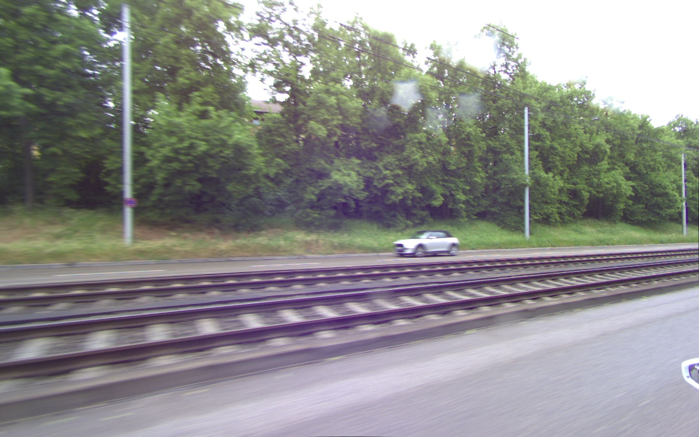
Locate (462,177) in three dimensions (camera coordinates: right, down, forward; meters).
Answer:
(9.41, -3.56, 30.43)

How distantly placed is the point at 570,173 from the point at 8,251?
4498cm

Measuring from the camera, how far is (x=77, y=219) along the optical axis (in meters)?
16.6

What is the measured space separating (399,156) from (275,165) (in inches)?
362

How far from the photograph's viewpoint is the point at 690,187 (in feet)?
180

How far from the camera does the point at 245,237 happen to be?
59.2ft

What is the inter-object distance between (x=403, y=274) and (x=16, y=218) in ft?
56.4

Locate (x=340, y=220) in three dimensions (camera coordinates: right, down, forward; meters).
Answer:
(-0.73, -0.05, 23.47)

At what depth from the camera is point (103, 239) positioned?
15546mm

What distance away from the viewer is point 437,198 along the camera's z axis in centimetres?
2657

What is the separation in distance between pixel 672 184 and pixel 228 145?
59849 millimetres

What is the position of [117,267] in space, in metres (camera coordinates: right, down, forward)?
(-8.24, 1.57, 12.61)

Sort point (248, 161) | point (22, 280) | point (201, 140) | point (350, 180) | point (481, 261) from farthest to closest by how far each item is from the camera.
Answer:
point (350, 180), point (248, 161), point (201, 140), point (481, 261), point (22, 280)

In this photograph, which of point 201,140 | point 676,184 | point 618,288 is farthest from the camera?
point 676,184

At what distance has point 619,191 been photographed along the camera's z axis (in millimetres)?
40277

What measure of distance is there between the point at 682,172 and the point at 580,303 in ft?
220

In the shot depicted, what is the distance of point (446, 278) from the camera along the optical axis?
31.5 feet

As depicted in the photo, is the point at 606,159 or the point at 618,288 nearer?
the point at 618,288

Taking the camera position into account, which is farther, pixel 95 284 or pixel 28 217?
pixel 28 217

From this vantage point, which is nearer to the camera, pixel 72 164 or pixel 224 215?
pixel 72 164

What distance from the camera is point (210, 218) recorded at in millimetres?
21753

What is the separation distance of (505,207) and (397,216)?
40.8 feet

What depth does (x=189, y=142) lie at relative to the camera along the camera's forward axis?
631 inches
